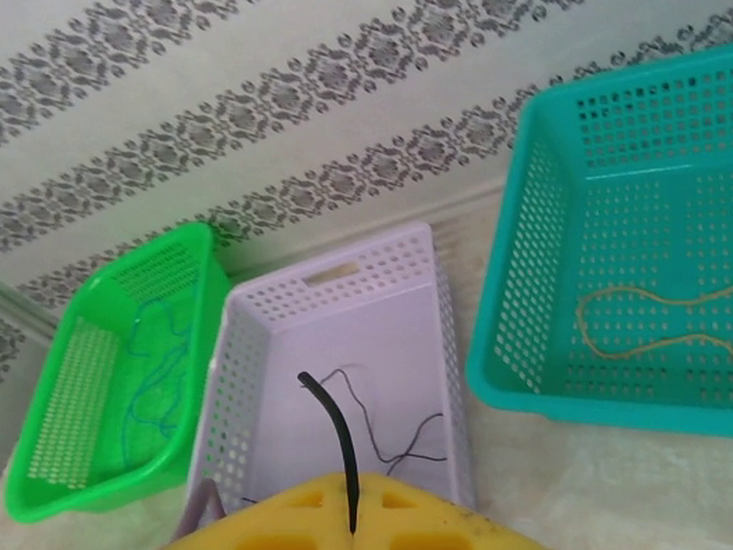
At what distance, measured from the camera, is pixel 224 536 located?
69 millimetres

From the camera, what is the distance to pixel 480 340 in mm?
413

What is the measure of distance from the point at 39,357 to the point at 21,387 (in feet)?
0.206

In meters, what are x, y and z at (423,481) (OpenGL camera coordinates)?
(0.050, -0.182, -0.473)

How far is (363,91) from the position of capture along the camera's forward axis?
0.593 meters

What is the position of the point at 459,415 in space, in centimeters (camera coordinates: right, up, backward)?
(7.9, -12.0, -46.2)

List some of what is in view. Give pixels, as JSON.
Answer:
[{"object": "tan cable", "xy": [656, 297]}]

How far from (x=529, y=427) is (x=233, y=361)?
32.3 cm

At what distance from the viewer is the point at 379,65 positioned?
1.872 ft

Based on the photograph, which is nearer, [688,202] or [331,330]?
[688,202]

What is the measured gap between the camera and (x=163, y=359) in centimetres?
74.6

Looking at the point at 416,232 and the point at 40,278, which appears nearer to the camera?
the point at 416,232

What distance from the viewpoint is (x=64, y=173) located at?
70.0cm

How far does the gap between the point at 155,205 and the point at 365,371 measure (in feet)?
1.251

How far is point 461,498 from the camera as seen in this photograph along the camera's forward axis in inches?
15.02

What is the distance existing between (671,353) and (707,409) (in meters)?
0.138

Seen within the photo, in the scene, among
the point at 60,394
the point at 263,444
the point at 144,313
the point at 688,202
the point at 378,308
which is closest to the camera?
the point at 688,202

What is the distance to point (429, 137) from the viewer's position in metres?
0.633
